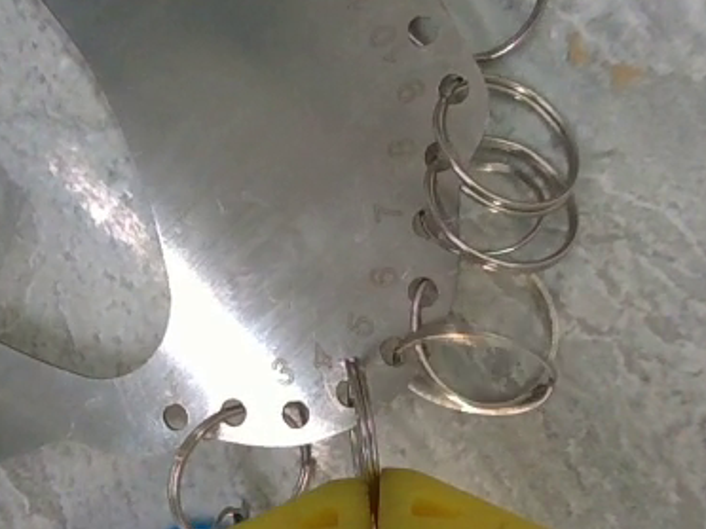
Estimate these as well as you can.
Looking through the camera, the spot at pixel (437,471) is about 12 cm away.
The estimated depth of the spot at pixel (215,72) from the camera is 11 cm.
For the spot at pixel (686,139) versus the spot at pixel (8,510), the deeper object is the spot at pixel (8,510).
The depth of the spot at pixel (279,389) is 12 cm.
